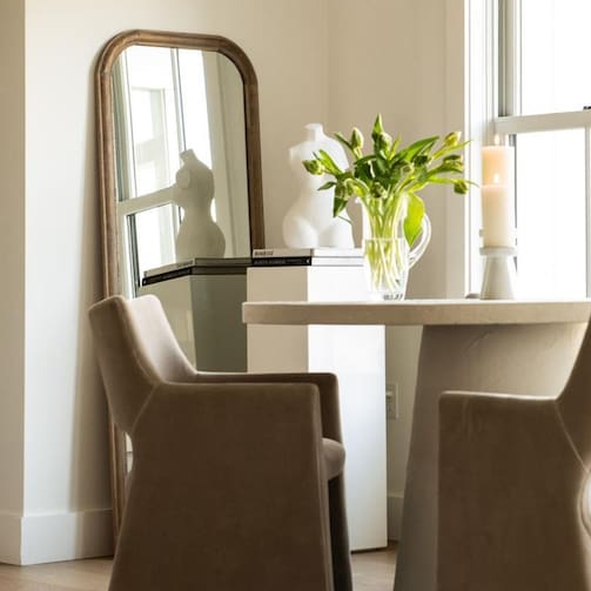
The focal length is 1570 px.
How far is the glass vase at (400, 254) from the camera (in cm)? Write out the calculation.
Edge pixels: (400, 200), (400, 301)
Actual size ≈ 24.0 cm
Size in pixels = 301 − 200 = 101 px
Depth = focal length × actual size / size in pixels = 1570 × 24.0 / 101 = 373.1 cm
